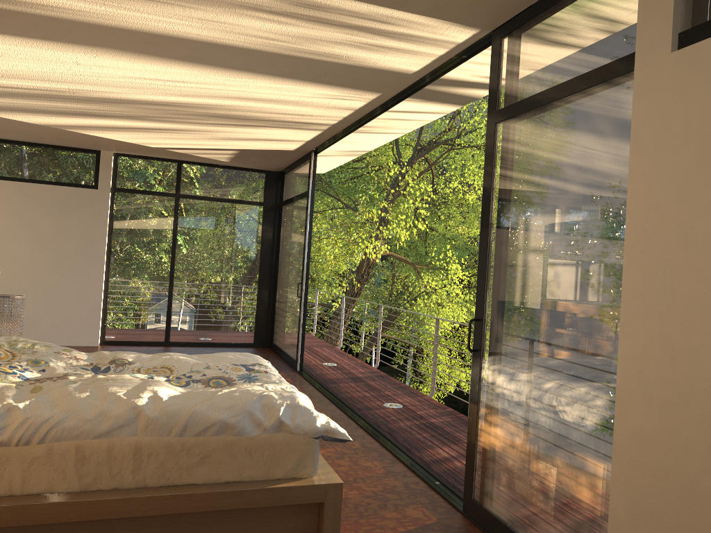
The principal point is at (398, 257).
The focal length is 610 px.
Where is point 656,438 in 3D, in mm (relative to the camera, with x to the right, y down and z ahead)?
(812, 570, 1932)

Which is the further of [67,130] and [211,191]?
[211,191]

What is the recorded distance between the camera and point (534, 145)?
275 cm

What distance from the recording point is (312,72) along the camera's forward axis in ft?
12.1

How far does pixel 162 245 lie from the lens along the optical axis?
26.7ft

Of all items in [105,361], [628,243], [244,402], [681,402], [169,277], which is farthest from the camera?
[169,277]

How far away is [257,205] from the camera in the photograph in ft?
28.1

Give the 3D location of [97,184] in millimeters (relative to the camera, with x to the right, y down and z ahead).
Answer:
(-3830, -922, 7813)

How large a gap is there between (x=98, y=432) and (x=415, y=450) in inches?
87.4

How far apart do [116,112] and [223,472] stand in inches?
113

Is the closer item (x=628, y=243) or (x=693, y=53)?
(x=693, y=53)

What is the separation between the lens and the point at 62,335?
25.0 feet

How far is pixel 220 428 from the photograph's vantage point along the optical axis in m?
2.61

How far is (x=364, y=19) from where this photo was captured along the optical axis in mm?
2852

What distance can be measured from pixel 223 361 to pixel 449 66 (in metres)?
2.29

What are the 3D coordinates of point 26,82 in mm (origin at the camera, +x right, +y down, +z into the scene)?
(-2071, -977, 3421)

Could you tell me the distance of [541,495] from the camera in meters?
2.52

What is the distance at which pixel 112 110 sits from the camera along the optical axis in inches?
167

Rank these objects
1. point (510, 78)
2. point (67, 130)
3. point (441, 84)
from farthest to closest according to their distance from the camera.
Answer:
point (67, 130) > point (441, 84) > point (510, 78)

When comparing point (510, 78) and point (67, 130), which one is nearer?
point (510, 78)

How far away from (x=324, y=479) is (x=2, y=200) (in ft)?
21.7

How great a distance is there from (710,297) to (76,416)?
7.73ft

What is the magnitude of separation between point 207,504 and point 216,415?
1.17 feet
